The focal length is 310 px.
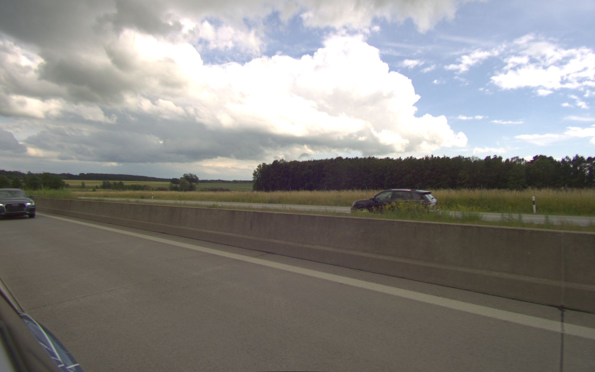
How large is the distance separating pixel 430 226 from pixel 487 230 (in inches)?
30.4

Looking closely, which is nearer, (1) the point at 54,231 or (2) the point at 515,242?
(2) the point at 515,242

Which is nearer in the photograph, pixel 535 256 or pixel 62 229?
pixel 535 256

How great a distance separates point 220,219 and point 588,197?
2539 centimetres

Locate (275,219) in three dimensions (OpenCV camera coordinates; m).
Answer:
(-0.41, 0.76, 7.13)

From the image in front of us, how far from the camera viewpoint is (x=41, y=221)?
1503 centimetres

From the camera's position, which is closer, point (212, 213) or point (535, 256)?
point (535, 256)

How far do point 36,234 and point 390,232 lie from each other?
38.1ft

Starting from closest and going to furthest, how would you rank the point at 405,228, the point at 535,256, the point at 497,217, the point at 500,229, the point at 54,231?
the point at 535,256 < the point at 500,229 < the point at 405,228 < the point at 497,217 < the point at 54,231

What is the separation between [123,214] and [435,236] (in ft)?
39.9

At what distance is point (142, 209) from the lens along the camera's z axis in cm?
1167

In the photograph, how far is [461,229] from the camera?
4600 millimetres

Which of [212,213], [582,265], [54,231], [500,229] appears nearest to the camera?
[582,265]

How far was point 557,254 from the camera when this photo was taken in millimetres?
3884

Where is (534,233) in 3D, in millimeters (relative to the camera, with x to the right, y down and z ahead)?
(3161, 621, 4042)

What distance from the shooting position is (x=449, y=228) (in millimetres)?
4659

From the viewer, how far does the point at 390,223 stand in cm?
532

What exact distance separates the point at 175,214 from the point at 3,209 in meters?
15.6

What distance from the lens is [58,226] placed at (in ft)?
42.7

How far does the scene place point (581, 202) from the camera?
66.7 ft

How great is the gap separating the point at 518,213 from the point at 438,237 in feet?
7.06

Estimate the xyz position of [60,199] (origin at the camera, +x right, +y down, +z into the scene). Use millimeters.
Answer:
(-15943, 950, 21184)

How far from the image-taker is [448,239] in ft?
15.4
